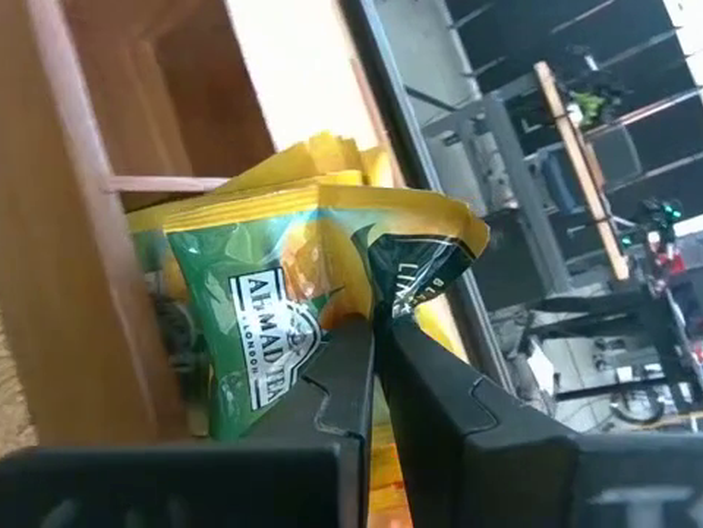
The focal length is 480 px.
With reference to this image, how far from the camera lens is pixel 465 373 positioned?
7.7cm

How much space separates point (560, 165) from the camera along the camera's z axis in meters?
2.913

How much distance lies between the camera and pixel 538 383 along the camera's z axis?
9.722 feet

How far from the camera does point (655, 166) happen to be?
11.932 feet

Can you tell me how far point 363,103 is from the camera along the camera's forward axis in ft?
1.169

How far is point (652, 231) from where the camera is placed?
2.784 metres

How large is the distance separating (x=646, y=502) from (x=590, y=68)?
324.1 cm

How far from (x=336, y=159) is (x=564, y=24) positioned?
4701 millimetres

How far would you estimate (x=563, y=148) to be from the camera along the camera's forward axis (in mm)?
2825

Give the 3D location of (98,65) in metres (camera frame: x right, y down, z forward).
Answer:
(-0.089, -0.070, 0.165)

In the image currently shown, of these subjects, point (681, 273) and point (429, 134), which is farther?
point (429, 134)

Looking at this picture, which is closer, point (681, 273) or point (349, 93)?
point (349, 93)

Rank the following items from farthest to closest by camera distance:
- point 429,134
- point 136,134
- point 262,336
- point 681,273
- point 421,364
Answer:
point 429,134 > point 681,273 > point 136,134 > point 262,336 > point 421,364

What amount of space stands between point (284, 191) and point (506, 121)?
2892 millimetres

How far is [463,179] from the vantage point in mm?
3136

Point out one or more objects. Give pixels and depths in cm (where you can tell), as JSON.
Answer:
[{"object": "yellow-and-green sachet", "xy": [271, 316], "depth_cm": 10.7}, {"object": "wooden divider", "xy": [51, 264]}]

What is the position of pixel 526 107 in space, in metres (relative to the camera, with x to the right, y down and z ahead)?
(0.994, -0.887, 2.714)

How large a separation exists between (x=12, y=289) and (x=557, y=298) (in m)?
3.232
